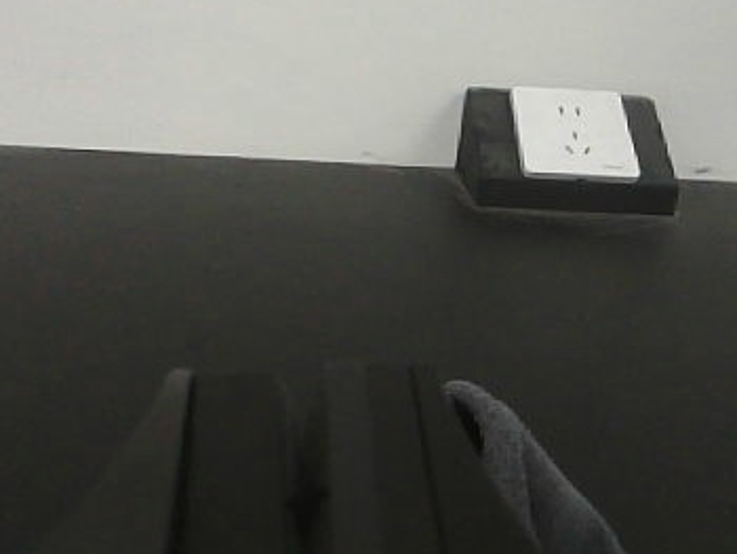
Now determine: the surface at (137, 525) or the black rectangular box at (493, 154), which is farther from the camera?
black rectangular box at (493, 154)

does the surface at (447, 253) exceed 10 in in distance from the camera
Yes

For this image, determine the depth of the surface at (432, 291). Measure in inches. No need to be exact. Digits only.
25

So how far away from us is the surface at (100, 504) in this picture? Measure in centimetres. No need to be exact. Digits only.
9

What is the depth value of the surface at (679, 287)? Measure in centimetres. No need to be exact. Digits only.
67

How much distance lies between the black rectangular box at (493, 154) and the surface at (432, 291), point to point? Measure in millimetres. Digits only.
188

